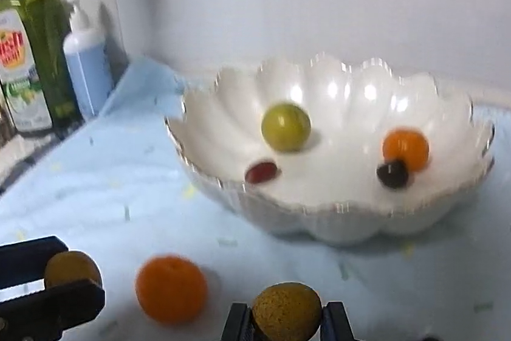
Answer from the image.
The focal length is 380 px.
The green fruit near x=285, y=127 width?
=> 0.047 m.
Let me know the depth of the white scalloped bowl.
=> 0.319 m.
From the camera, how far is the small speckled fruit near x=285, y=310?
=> 0.113 m.
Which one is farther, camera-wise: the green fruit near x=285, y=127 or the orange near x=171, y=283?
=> The green fruit.
